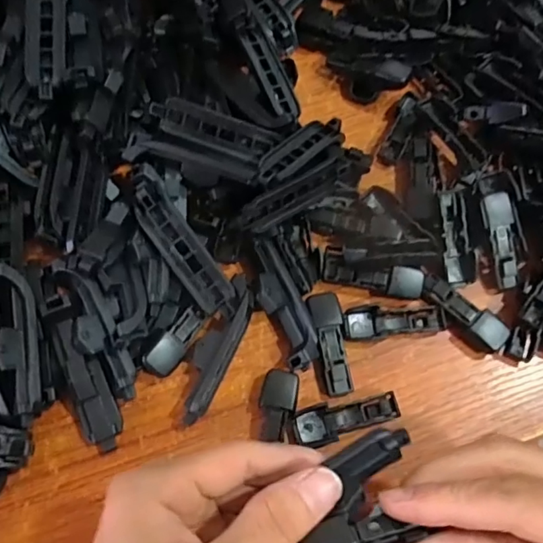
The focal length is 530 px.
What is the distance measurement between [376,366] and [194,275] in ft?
0.34

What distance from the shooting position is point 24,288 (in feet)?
0.83

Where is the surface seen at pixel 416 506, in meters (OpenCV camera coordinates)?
(0.048, 0.078, 0.175)

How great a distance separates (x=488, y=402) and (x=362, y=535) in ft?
0.39

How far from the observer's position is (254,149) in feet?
0.93

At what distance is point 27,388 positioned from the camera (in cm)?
24.2

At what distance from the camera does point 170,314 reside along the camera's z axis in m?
0.27

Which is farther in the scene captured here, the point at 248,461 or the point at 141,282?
the point at 141,282

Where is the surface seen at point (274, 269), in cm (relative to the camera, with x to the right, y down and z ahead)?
(0.2, -0.1, 27.0)

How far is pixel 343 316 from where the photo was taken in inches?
10.63

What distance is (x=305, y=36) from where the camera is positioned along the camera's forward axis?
33.4 cm

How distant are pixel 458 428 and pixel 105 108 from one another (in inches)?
9.51

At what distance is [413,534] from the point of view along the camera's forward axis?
0.596 ft

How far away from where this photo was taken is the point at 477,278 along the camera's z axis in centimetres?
29.0

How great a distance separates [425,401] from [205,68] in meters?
0.22

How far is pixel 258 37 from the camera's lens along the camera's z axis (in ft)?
1.02

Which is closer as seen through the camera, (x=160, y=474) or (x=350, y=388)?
(x=160, y=474)

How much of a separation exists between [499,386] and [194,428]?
6.09 inches

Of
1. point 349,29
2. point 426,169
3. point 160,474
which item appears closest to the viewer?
point 160,474

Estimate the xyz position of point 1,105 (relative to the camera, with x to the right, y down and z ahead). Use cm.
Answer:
(-13.2, -8.1, 25.9)

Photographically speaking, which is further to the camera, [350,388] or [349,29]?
[349,29]

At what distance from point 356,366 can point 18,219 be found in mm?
187

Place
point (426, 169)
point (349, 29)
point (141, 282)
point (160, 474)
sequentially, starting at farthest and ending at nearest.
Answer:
point (349, 29), point (426, 169), point (141, 282), point (160, 474)
